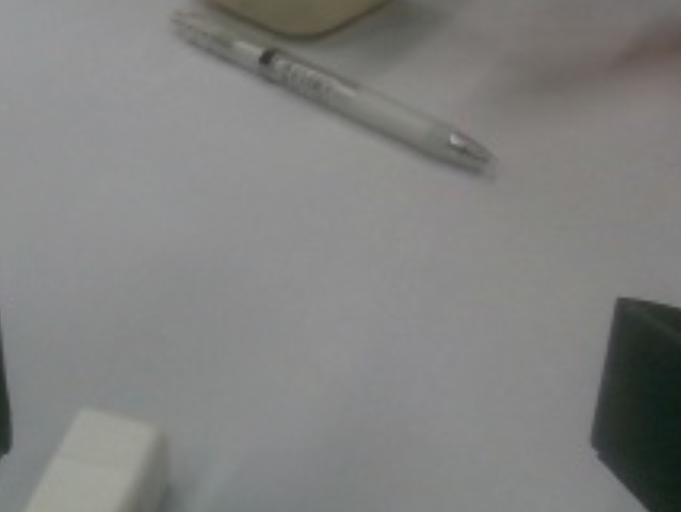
d(the surface at column 545, row 84, the surface at column 337, row 289) (cm) ... 14.2
closer to camera (the surface at column 430, row 222 vs the surface at column 257, row 478) ... surface at column 257, row 478
viewer distance to the surface at column 337, row 289 (cm) ... 19.6
Euclidean distance the surface at column 257, row 478 to the surface at column 535, row 248 (cm) ... 11.2
range to the surface at column 545, row 84 (cm) ... 28.7
depth to the surface at column 509, row 222 (cm) ... 22.5
